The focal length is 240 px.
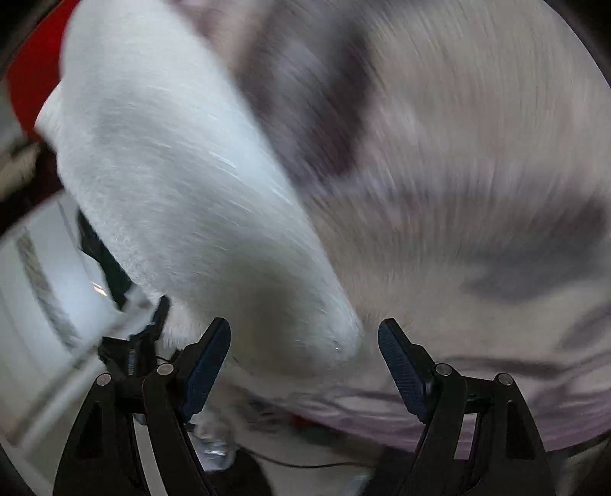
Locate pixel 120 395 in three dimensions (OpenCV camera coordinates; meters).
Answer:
(-0.068, 0.051, 0.058)

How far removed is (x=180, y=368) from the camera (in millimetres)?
73

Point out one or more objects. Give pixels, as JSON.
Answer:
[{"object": "garment", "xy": [172, 172]}]

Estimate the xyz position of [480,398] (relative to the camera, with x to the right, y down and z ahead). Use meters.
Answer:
(0.063, 0.050, 0.056)

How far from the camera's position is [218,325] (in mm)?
103

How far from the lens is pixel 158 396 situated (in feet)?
0.186

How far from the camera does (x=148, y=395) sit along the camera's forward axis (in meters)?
0.056

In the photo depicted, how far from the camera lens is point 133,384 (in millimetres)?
65

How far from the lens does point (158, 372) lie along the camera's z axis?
0.224ft

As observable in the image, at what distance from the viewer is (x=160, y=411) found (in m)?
0.051

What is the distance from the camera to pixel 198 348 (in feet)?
0.282
